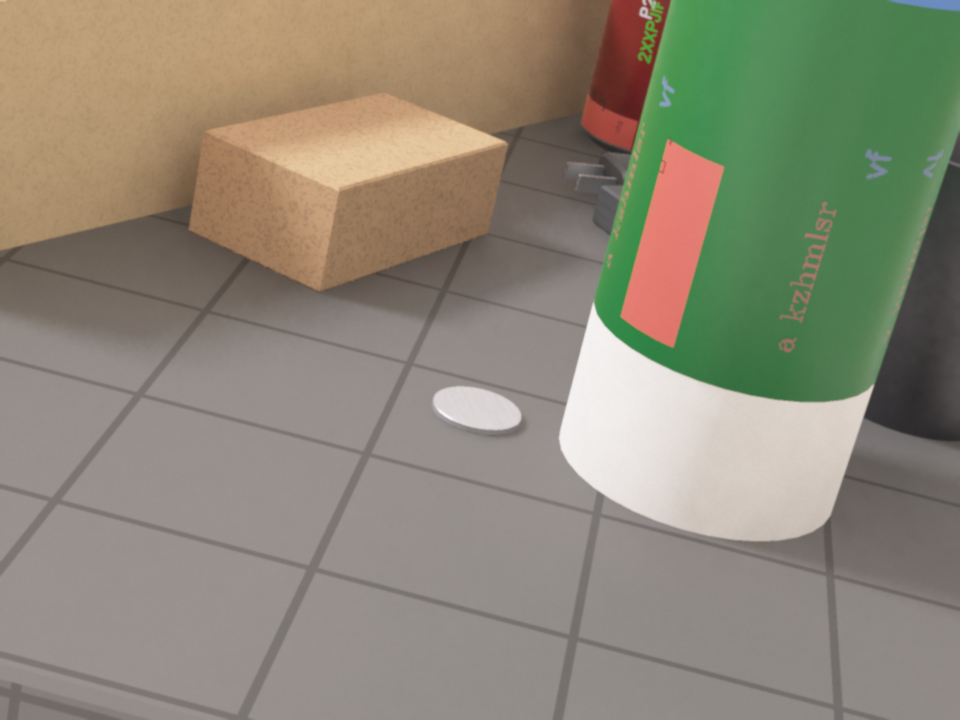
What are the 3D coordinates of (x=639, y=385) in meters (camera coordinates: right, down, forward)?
(0.040, 0.006, 0.456)

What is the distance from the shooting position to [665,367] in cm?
45.0

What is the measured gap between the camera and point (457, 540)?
433mm

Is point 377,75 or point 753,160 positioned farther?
point 377,75

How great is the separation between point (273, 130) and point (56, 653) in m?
0.248

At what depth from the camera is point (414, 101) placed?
67.7 cm

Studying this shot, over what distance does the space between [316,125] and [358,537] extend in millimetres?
199

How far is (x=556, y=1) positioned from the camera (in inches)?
28.87

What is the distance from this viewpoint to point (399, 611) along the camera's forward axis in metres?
0.399

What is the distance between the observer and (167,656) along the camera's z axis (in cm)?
36.6

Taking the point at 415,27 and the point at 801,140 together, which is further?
the point at 415,27

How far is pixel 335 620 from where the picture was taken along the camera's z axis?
39.1cm

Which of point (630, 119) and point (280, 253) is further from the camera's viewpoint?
point (630, 119)

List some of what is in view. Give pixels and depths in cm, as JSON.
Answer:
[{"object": "coin", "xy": [476, 410], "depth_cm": 49.4}]

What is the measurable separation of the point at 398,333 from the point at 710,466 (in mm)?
119

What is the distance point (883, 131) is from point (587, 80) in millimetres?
371

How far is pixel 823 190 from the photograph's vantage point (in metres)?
0.424

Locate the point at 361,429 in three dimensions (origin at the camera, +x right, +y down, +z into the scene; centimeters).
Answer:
(-3.1, 1.8, 47.4)
